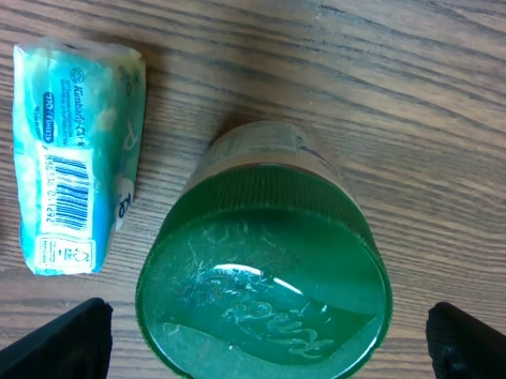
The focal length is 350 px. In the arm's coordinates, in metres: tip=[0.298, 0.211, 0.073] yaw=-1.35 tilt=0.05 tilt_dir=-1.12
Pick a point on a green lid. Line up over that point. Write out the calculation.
Green lid: at (264, 290)
Spot straight below the gripper: (277, 318)
Error right in the picture ≈ -0.003 m
Error up in the picture ≈ 0.013 m
Picture right, in the arm's axes = (cos(yaw), sin(yaw)) = (cos(-1.35), sin(-1.35)) = (0.219, -0.976)
Picture up, in the arm's axes = (-sin(yaw), cos(yaw)) = (0.976, 0.219)
Move = error right * picture right + error up * picture up = -0.003 * (0.219, -0.976) + 0.013 * (0.976, 0.219) = (0.012, 0.006) m
Target = tip + move = (0.298, 0.211) + (0.012, 0.006) = (0.310, 0.217) m
Distance to move = sqrt(0.012^2 + 0.006^2) = 0.013 m
Already lined up (within 0.02 m)? 0.013 < 0.02, so yes
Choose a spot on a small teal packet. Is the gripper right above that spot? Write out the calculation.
Small teal packet: at (80, 76)
Spot straight below the gripper: (277, 318)
Error right in the picture ≈ -0.054 m
Error up in the picture ≈ 0.060 m
Picture right, in the arm's axes = (cos(yaw), sin(yaw)) = (cos(-1.35), sin(-1.35)) = (0.219, -0.976)
Picture up, in the arm's axes = (-sin(yaw), cos(yaw)) = (0.976, 0.219)
Move = error right * picture right + error up * picture up = -0.054 * (0.219, -0.976) + 0.060 * (0.976, 0.219) = (0.047, 0.066) m
Target = tip + move = (0.298, 0.211) + (0.047, 0.066) = (0.345, 0.277) m
Distance to move = sqrt(0.047^2 + 0.066^2) = 0.081 m
Lined up (within 0.02 m)? 0.081 >= 0.02, so no
